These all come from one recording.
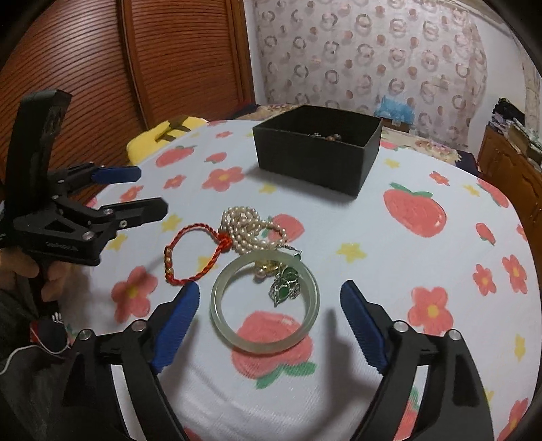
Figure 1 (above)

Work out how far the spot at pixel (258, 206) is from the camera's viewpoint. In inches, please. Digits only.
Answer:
8.1
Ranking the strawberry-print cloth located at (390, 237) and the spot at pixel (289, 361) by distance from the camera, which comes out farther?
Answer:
strawberry-print cloth located at (390, 237)
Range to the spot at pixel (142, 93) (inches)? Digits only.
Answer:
24.7
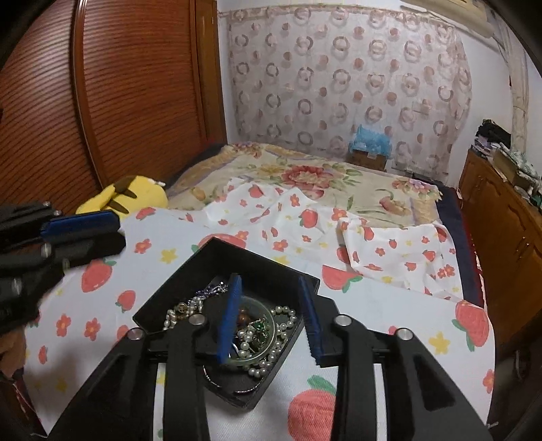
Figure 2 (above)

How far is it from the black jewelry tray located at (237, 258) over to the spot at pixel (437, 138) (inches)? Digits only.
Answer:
77.5
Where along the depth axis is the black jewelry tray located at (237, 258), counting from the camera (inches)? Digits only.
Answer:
8.5
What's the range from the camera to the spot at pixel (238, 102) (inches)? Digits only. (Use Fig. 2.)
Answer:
73.5
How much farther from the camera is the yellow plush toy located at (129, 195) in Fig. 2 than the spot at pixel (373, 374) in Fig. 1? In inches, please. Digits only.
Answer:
18.9
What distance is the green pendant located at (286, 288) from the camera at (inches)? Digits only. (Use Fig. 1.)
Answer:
5.4
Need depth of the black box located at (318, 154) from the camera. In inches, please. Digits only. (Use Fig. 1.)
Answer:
7.6
